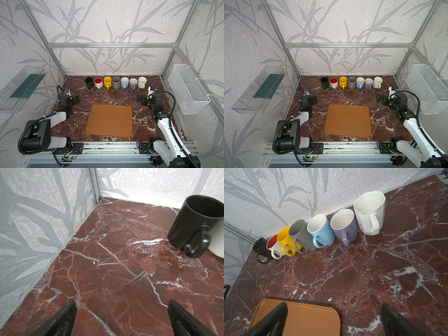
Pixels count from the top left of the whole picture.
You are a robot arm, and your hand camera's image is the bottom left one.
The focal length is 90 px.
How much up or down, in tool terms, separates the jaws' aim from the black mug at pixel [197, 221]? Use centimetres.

up by 5.4

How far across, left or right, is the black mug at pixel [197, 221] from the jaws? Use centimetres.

right by 15.1

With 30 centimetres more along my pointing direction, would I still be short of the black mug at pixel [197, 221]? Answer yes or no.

no

